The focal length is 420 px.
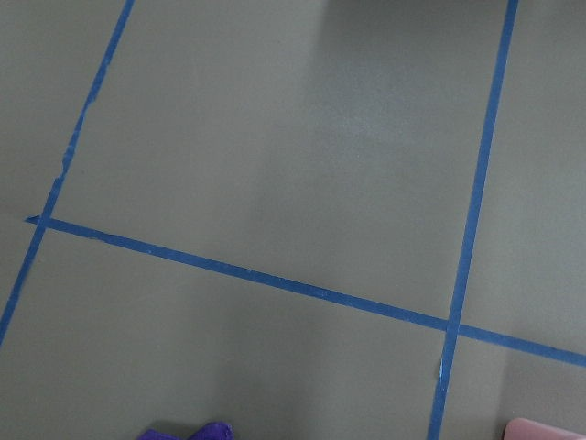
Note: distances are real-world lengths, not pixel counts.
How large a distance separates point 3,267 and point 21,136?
0.133 m

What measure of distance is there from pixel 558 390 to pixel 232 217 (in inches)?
12.81

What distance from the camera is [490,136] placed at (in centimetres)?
41.2

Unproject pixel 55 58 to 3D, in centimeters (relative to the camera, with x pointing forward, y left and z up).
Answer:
(44.7, 25.3, 17.0)

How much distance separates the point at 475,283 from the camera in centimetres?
38.3

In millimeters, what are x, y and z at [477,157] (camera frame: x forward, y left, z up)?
(408, -177, 59)

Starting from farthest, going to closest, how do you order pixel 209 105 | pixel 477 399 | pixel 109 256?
pixel 209 105 > pixel 109 256 > pixel 477 399

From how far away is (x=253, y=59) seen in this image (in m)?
0.438

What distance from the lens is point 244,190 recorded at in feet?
1.345

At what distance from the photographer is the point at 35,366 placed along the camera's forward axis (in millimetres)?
382

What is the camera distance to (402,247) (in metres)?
0.393

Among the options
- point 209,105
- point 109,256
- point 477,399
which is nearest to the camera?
point 477,399

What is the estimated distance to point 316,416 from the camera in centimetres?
36.5

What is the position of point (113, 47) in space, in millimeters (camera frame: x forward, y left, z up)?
(447, 192, 181)

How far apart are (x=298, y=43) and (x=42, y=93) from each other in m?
0.271

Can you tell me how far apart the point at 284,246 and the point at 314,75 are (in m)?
0.177

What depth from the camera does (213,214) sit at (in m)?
0.406

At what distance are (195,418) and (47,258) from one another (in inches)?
8.06

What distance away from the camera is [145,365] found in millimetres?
379

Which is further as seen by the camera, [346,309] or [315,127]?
[315,127]

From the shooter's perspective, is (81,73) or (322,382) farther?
(81,73)

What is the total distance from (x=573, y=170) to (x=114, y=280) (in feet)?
1.461

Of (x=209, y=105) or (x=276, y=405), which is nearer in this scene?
(x=276, y=405)
